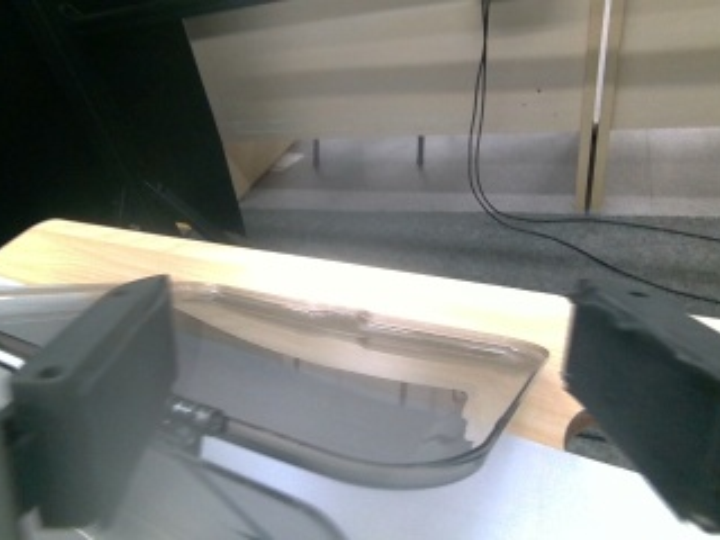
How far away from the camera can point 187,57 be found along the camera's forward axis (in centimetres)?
107.3

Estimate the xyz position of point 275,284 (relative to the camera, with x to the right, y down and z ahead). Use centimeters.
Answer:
(-5.8, 1.0, 33.1)

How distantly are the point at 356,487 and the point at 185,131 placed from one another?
1211 millimetres

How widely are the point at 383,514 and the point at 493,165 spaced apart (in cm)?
157.6

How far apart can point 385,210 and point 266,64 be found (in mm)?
571

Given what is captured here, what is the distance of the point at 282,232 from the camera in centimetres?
163.2

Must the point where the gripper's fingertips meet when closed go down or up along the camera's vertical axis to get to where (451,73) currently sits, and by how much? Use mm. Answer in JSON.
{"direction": "up", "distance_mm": 489}

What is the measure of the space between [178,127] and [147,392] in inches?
50.27

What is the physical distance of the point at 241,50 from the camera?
1390 millimetres

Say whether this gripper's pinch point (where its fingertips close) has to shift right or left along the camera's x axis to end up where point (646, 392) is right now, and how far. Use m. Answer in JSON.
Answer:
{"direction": "right", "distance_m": 0.045}

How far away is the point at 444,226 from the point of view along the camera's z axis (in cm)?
146.6

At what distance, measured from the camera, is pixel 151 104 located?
3.945ft

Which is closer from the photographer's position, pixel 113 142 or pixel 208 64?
pixel 113 142

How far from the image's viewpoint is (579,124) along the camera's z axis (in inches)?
47.20

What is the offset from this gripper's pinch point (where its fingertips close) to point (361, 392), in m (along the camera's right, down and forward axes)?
(-0.001, 0.051, 0.116)

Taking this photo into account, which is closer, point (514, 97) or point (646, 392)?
point (646, 392)

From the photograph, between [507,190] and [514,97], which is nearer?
[514,97]

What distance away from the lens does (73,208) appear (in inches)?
50.36

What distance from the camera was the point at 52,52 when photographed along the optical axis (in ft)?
3.710

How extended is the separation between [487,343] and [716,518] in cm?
18.4

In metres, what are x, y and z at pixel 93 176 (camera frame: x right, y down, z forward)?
(-0.742, -0.260, 1.307)

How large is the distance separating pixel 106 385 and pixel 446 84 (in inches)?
50.65

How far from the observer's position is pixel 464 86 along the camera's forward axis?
1222 mm

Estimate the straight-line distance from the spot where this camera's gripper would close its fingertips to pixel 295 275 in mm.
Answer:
227

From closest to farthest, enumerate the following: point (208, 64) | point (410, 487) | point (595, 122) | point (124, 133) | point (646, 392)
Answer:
point (646, 392) < point (410, 487) < point (595, 122) < point (124, 133) < point (208, 64)

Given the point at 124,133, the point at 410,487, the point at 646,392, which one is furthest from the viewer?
the point at 124,133

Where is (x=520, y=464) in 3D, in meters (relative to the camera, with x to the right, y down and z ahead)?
(0.059, 0.071, 0.183)
